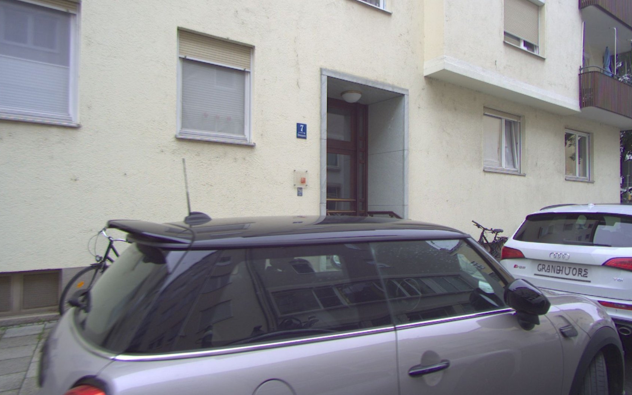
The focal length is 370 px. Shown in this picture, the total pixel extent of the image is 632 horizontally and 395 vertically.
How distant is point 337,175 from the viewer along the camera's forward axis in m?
9.33

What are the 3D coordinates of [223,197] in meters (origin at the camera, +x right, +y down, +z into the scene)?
(-1.41, 0.00, 5.51)

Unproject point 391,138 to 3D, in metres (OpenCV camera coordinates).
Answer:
(1.56, -1.18, 7.73)

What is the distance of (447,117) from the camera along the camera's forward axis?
8.45m

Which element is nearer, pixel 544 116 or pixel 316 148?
pixel 316 148

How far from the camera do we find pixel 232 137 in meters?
5.76

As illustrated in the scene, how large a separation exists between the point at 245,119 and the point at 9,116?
9.79 feet

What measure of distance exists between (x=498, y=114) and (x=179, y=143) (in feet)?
27.2

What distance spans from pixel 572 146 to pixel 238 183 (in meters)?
11.4

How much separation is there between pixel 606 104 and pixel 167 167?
12355mm

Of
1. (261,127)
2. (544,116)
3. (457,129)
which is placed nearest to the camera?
(261,127)

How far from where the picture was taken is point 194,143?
5289 mm

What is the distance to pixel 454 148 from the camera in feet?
28.1

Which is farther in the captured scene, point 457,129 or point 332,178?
point 332,178

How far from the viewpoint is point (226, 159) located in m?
5.55

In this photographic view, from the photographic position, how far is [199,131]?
539 cm

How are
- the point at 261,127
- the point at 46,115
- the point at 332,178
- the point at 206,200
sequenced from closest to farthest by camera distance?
the point at 46,115
the point at 206,200
the point at 261,127
the point at 332,178

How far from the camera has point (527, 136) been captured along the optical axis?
1032 cm

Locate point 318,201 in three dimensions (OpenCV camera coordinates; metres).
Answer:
(0.04, 0.07, 6.43)

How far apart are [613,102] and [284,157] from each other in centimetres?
1095

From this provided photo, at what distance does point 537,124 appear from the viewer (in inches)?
418

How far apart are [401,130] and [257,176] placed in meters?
3.34

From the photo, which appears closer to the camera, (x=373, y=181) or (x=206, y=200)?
(x=206, y=200)
